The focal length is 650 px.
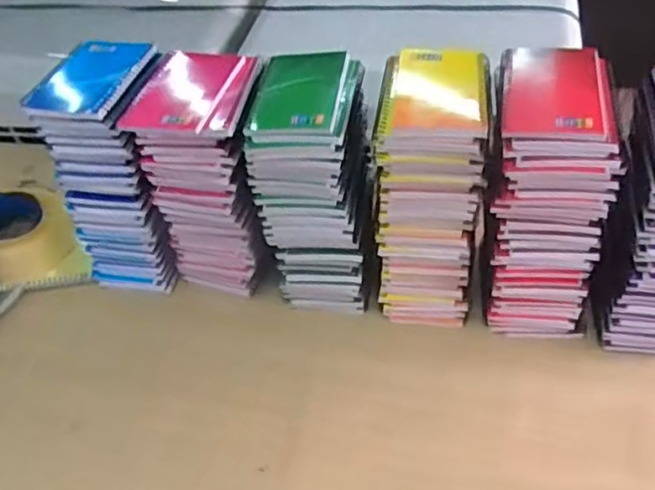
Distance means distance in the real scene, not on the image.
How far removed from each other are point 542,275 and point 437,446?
0.197 metres

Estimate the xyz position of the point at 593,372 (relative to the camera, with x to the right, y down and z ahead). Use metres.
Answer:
(0.275, 0.132, 0.675)

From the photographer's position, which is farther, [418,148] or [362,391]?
[362,391]

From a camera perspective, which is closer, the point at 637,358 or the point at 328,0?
the point at 637,358

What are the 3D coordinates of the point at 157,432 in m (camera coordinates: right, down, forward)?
(-0.183, 0.202, 0.705)

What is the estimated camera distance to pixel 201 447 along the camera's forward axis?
718 millimetres

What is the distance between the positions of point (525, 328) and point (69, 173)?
514 mm

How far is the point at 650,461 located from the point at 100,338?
581mm

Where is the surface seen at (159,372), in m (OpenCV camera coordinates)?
(-0.188, 0.143, 0.733)

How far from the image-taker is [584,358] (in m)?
0.689

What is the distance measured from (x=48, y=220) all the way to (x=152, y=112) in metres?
0.321

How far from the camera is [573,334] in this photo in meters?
0.709

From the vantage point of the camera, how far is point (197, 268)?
769 mm

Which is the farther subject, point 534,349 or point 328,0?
point 328,0

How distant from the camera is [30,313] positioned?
78.9 centimetres

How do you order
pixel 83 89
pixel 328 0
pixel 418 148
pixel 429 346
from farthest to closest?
pixel 328 0 > pixel 429 346 > pixel 83 89 > pixel 418 148

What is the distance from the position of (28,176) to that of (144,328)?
407 mm

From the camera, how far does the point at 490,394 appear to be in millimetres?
669

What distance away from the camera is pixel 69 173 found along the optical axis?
0.694 metres

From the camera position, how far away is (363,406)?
65.1 centimetres

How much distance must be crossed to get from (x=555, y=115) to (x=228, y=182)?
0.308m

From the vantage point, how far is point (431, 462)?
24.12 inches

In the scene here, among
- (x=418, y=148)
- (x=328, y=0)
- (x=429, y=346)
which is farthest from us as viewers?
(x=328, y=0)
